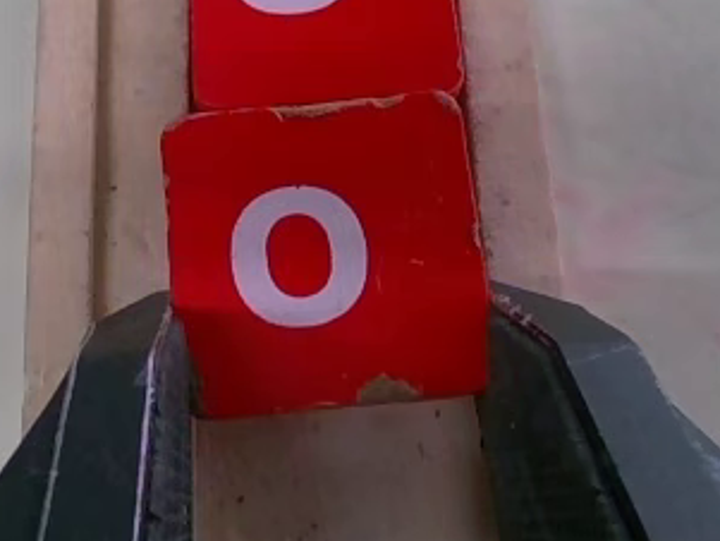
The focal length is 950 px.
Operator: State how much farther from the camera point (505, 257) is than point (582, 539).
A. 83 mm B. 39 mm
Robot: B. 39 mm
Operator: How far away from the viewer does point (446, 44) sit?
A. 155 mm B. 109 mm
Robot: B. 109 mm
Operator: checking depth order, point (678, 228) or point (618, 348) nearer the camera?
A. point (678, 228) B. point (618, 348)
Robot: B. point (618, 348)
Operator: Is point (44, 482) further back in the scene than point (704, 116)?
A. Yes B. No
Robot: B. No
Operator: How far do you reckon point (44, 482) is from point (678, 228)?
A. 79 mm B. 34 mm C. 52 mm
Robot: A. 79 mm
